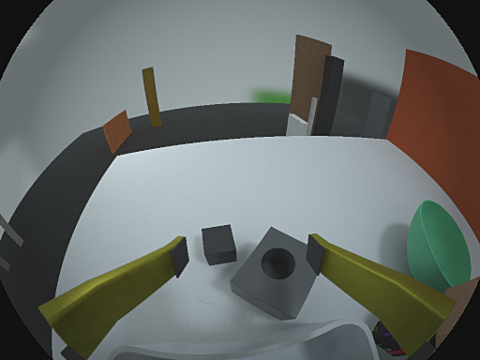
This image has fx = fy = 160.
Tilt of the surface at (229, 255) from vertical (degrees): 1
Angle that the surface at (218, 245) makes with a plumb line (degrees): 90
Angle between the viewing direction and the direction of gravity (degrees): 50
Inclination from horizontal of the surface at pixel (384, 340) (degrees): 89
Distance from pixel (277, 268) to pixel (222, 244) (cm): 7.2
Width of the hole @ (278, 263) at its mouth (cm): 3.4
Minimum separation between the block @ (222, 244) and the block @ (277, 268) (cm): 1.9
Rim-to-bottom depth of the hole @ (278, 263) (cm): 3.7
